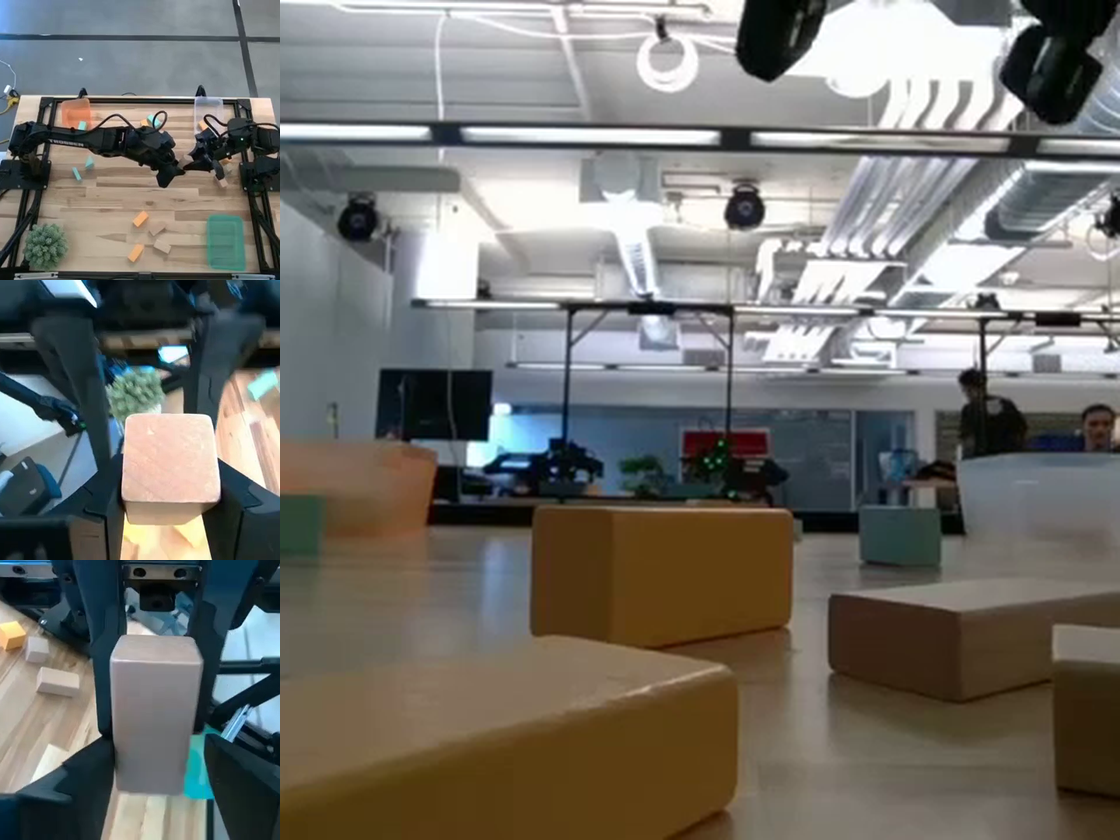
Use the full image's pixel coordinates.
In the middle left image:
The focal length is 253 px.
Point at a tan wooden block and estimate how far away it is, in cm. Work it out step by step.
Pixel: (170, 462)
Opposite edges: (122, 469), (218, 469)
Apparent span = 218 - 122 = 96 px
Physical span ≈ 2.9 cm
Depth = focal length × physical span / apparent span = 253 × 2.9 / 96 = 7.6 cm
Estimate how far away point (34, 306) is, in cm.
12.2
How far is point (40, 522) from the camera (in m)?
0.035
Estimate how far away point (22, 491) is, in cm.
136.8
